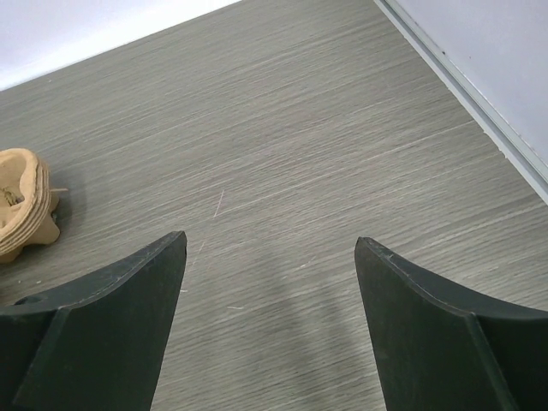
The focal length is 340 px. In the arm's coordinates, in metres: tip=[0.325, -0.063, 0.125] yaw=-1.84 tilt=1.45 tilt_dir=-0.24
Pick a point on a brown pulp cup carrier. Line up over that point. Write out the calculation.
Brown pulp cup carrier: at (27, 199)
Where the gripper would land: (304, 311)
Error right in the picture ≈ -0.217 m
Error up in the picture ≈ 0.085 m
Picture right, in the arm's axes = (cos(yaw), sin(yaw)) = (cos(-1.84), sin(-1.84)) = (-0.266, -0.964)
Picture up, in the arm's axes = (-sin(yaw), cos(yaw)) = (0.964, -0.266)
Move = error right × picture right + error up × picture up = -0.217 × (-0.266, -0.964) + 0.085 × (0.964, -0.266) = (0.140, 0.187) m
Goal = tip + move = (0.325, -0.063) + (0.140, 0.187) = (0.465, 0.124) m
Length of the move = √(0.140² + 0.187²) = 0.234 m
Lined up to begin with (within 0.02 m)? 0.234 ≥ 0.02, so no
